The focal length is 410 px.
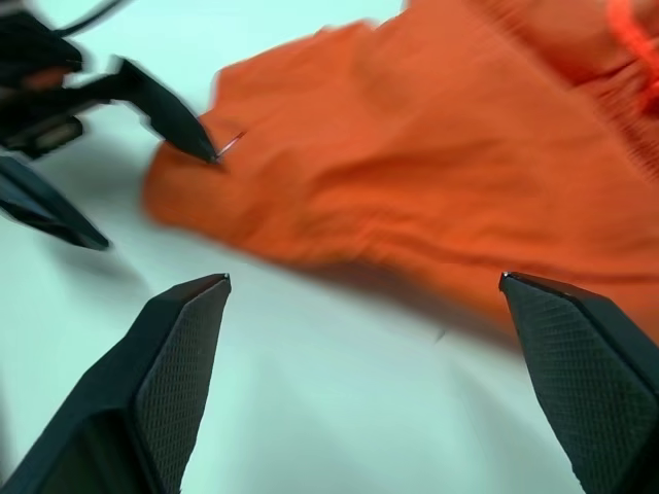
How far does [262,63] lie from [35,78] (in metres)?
0.125

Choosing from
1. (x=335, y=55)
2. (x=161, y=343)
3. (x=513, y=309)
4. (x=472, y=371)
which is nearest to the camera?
(x=161, y=343)

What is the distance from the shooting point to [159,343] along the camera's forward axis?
65 millimetres

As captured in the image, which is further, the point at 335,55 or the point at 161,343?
the point at 335,55

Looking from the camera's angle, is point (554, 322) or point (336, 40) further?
point (336, 40)

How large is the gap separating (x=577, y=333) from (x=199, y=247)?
0.591 ft

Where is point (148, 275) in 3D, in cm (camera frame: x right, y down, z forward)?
(-8.8, 1.4, 20.3)

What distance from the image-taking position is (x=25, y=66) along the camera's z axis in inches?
6.73

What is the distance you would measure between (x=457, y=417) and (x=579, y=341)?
0.097 m

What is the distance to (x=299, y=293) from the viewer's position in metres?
0.195

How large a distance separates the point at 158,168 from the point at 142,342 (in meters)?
0.180

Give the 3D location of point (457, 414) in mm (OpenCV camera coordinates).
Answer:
(52, 65, 156)

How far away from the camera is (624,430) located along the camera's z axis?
60 mm

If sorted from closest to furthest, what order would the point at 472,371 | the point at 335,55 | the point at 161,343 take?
the point at 161,343, the point at 472,371, the point at 335,55

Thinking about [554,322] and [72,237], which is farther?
[72,237]

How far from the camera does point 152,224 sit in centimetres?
22.1

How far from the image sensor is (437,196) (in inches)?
6.91

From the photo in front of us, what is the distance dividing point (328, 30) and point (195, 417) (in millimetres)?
254

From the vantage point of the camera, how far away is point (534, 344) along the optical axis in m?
0.087

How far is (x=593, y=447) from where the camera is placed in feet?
0.218

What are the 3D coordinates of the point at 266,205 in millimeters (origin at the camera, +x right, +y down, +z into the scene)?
(-28, -20, 198)

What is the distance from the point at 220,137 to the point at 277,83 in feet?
0.175

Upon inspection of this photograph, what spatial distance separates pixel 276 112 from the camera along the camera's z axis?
0.230 metres
